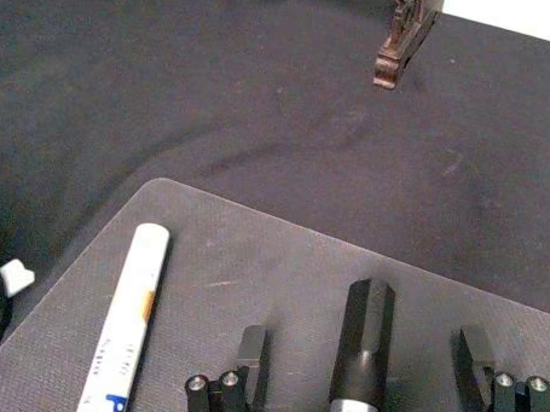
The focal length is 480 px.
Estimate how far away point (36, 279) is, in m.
0.20
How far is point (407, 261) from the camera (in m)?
0.21
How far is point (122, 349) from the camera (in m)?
0.17
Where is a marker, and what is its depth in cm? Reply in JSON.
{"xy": [114, 372], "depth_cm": 16.7}
